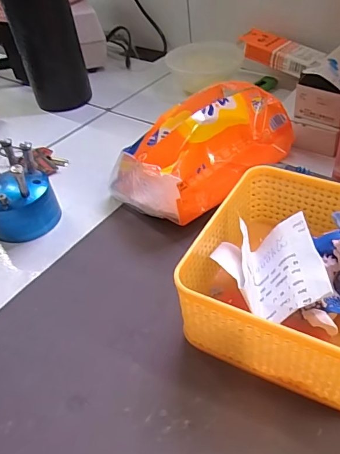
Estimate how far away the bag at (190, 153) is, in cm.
38.1
